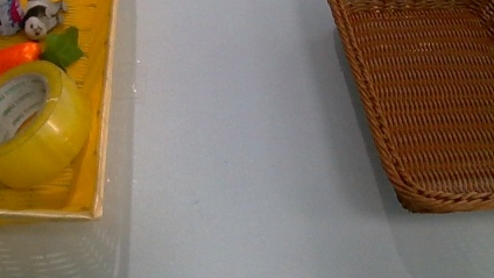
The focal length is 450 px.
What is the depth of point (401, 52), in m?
0.548
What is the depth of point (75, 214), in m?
0.386
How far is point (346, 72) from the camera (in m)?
0.465
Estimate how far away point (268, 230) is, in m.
0.432
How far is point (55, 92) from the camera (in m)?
0.399
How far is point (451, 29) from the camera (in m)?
0.580
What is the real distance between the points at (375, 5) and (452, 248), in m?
0.319
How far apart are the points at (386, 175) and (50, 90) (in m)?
0.300
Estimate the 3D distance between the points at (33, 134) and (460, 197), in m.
0.356
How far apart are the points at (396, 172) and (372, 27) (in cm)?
25.4
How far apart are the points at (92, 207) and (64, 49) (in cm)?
22.8
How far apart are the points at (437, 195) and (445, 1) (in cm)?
35.0
